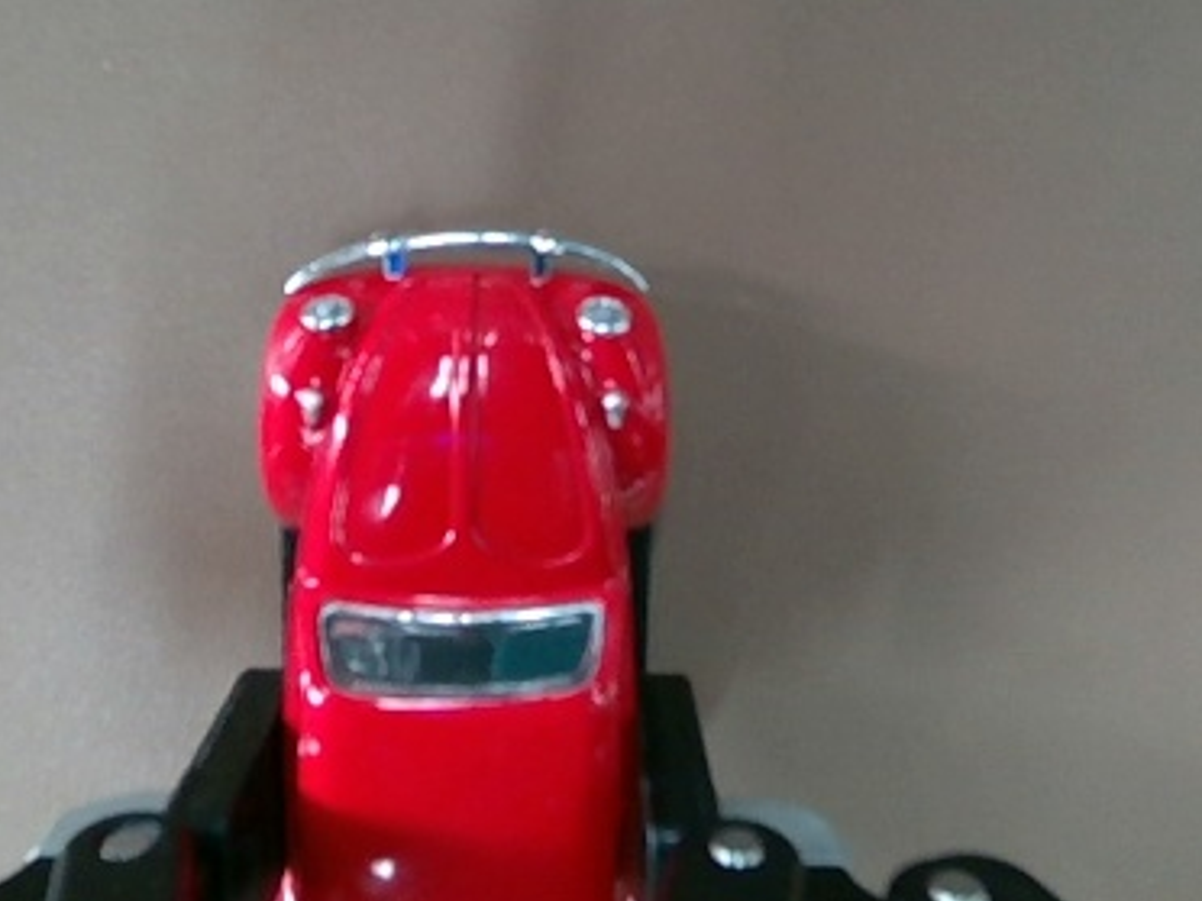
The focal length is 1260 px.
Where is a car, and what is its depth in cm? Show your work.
Pixel: (466, 434)
Endpoints: (286, 643), (641, 636)
Size in the image = sqrt((641 - 286)**2 + (643 - 636)**2) = 355 px
Actual size ~ 3.8 cm
Distance from the camera = focal length * actual size / size in the image = 1260 * 3.8 / 355 = 13.5 cm
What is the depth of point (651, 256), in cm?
16.4
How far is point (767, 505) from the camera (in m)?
0.168
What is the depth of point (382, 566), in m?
0.130
